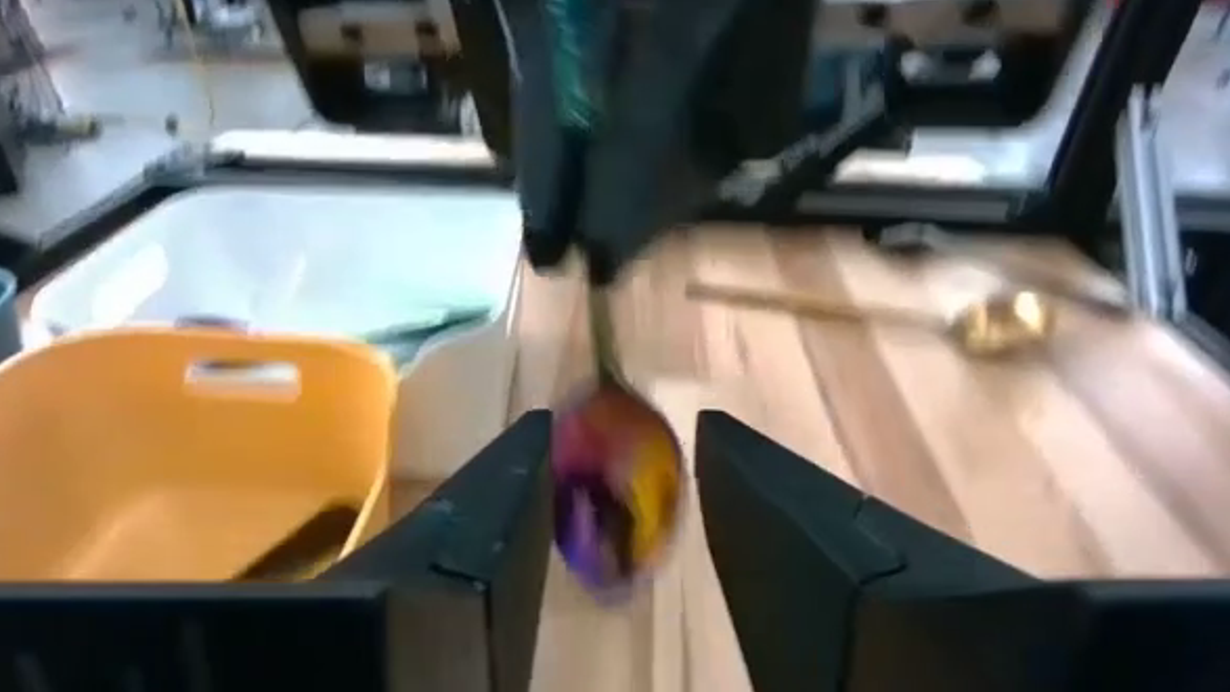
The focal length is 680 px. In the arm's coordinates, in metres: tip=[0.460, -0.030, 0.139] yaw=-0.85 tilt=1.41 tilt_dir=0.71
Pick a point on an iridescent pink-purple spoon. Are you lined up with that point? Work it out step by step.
Iridescent pink-purple spoon: at (617, 491)
Spot straight below the gripper: (629, 494)
Error right in the picture ≈ -0.002 m
Error up in the picture ≈ 0.001 m
Picture right, in the arm's axes = (cos(yaw), sin(yaw)) = (cos(-0.85), sin(-0.85)) = (0.660, -0.751)
Picture up, in the arm's axes = (-sin(yaw), cos(yaw)) = (0.751, 0.660)
Move = error right × picture right + error up × picture up = -0.002 × (0.660, -0.751) + 0.001 × (0.751, 0.660) = (-0.001, 0.002) m
Target = tip + move = (0.460, -0.030) + (-0.001, 0.002) = (0.459, -0.028) m
Distance to move = √((-0.001)² + 0.002²) = 0.002 m
Lined up (within 0.02 m)? 0.002 < 0.02, so yes
